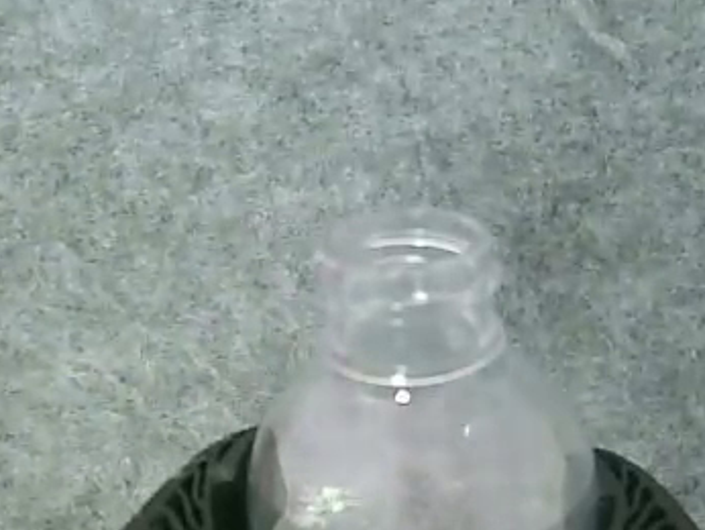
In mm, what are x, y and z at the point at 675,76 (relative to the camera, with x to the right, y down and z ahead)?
(94, -55, 263)

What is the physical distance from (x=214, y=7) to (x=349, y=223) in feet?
0.258

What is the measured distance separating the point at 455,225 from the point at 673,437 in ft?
0.269

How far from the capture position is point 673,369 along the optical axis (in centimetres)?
23.8

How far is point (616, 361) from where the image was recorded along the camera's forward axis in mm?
240

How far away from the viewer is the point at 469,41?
27.2 centimetres

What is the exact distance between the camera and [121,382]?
0.828 ft

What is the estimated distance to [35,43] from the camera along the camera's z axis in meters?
0.286

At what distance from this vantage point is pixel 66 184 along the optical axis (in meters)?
0.271

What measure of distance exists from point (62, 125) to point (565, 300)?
0.495 ft

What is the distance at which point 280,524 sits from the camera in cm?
13.2

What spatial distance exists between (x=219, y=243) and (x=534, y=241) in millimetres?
87

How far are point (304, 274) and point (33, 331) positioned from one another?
7.4 centimetres

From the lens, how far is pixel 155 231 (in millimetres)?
264

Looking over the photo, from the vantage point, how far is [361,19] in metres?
0.277

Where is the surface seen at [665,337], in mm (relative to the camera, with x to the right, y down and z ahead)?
(85, 19, 241)

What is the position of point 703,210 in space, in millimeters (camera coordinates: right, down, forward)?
(98, -15, 250)

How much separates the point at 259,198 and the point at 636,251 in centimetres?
10.6
